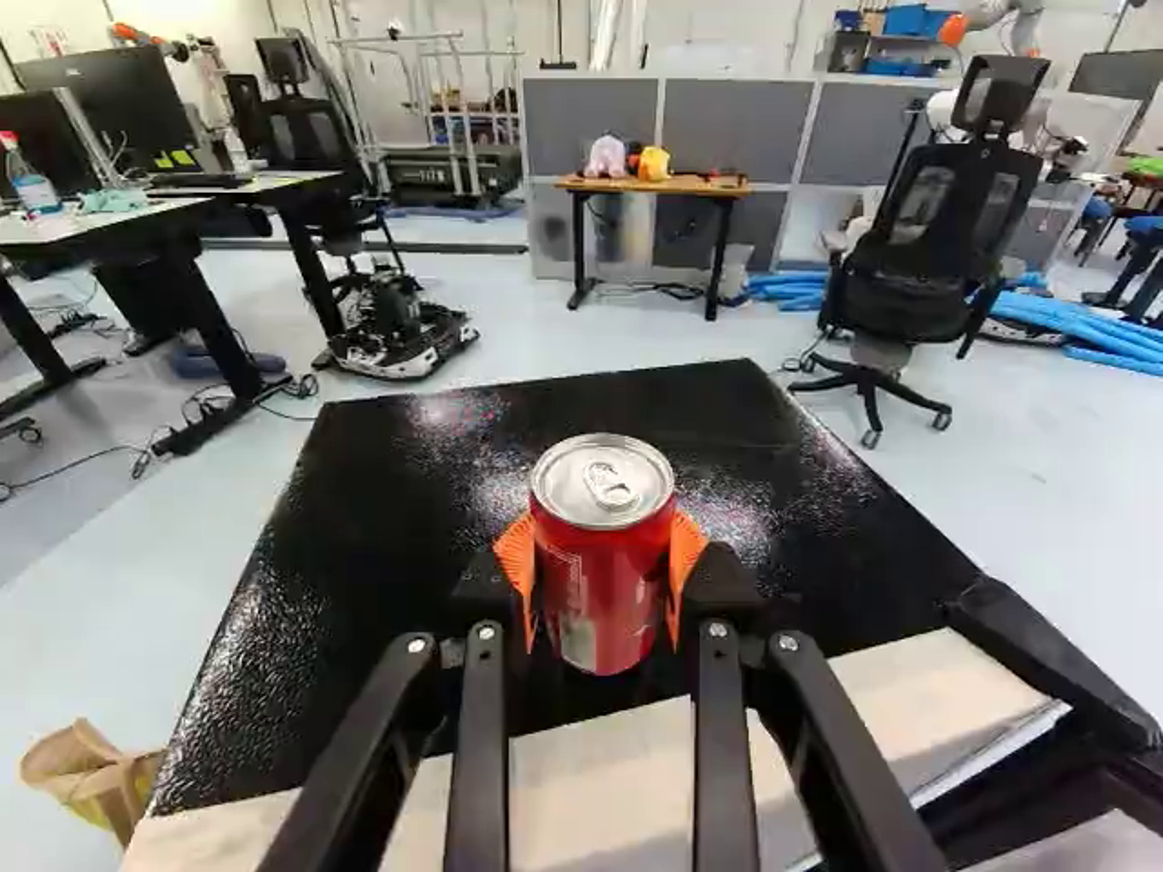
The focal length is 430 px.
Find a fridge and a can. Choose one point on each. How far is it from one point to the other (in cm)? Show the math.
Fridge: at (347, 636), depth ~ 24.0 cm
Can: at (607, 609), depth ~ 17.3 cm
Offset in the image plane ~ 14.9 cm
Depth offset = 24.0 - 17.3 = 6.7 cm
Total distance = sqrt(offset in the image plane**2 + depth offset**2) = sqrt(14.9**2 + 6.7**2) = 16.3 cm
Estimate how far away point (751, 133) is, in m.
2.48
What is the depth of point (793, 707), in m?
0.11
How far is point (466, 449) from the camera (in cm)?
37.3
